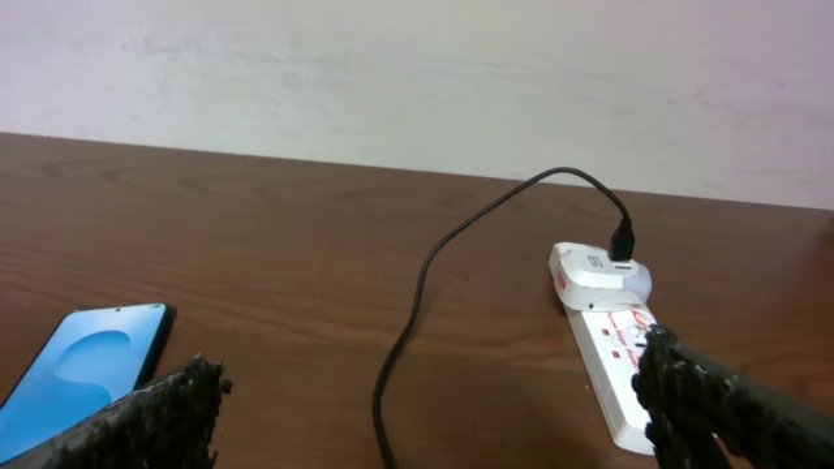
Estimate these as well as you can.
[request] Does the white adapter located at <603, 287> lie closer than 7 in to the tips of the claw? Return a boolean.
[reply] false
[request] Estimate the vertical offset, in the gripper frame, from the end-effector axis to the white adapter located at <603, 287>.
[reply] down 3.9 in
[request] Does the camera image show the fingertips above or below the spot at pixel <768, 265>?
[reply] below
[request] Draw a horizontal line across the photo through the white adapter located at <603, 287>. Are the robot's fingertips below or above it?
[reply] below
